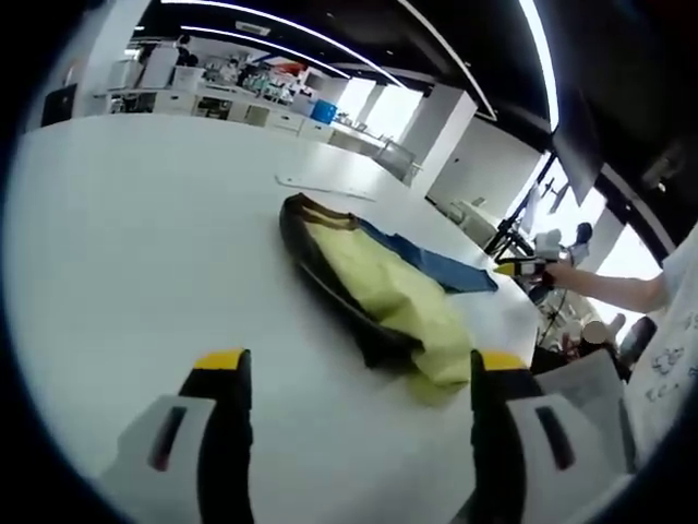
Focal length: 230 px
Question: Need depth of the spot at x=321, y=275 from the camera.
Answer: 0.24 meters

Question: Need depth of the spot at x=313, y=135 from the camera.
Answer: 2.25 meters

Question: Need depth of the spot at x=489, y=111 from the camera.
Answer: 3.76 meters

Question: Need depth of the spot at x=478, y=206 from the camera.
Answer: 3.01 meters

